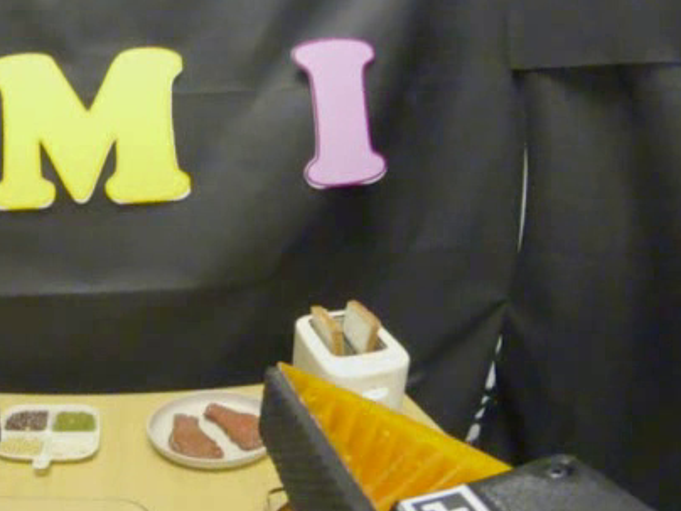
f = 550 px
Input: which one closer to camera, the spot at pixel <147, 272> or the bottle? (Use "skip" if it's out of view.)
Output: skip
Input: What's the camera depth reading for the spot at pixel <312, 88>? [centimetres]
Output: About 103 cm
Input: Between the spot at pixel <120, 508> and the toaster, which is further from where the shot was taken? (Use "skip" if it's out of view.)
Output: The toaster
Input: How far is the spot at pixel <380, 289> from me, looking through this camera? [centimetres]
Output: About 119 cm
